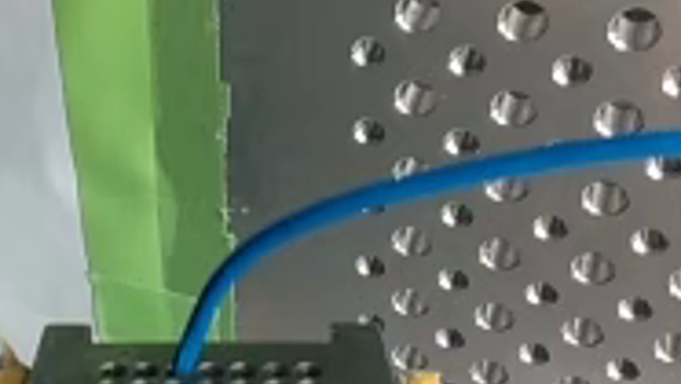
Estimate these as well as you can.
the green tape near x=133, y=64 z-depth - 25.6 centimeters
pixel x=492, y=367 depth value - 28.9 centimeters
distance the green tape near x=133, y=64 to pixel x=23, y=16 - 3.0 centimeters
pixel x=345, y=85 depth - 24.4 centimeters
